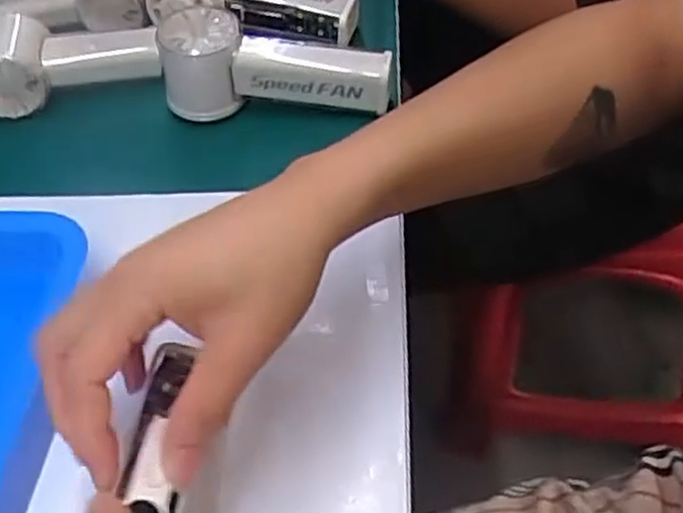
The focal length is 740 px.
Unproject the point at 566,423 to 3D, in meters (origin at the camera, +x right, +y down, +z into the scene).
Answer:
(0.282, 0.204, 1.012)

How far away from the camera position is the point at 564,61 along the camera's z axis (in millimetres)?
347

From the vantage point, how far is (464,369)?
1.10m

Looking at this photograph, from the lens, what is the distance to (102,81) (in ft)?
1.65

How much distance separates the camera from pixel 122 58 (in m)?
0.49

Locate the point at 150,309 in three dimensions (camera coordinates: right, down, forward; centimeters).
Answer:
(-7.1, 1.8, 27.1)

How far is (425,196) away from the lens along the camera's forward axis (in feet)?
1.12

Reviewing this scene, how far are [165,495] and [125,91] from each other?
31.9cm

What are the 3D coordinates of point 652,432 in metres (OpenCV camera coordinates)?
(0.386, 0.213, 1.008)

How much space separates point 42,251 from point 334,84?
201mm

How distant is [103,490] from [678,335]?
104.4 cm

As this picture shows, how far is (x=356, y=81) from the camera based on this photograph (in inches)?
17.74

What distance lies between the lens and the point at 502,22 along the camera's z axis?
0.57m

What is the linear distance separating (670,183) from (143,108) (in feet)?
1.43

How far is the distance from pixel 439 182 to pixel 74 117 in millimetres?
294

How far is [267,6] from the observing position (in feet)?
1.68

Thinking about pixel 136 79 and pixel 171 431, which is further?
pixel 136 79

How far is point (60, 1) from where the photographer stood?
1.778 feet

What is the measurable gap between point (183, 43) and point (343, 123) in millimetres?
115
